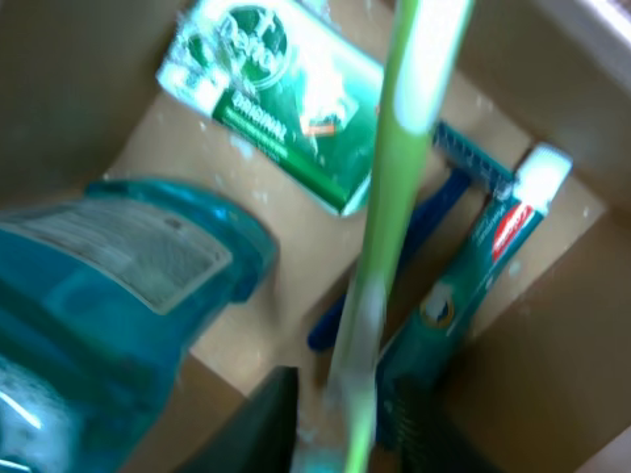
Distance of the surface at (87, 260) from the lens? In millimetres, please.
107 millimeters
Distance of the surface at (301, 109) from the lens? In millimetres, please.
151 millimeters
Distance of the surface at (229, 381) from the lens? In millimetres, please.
219 millimeters
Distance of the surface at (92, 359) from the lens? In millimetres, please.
88 millimeters
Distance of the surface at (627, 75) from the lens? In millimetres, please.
77 millimeters
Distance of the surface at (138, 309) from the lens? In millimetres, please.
105 millimeters
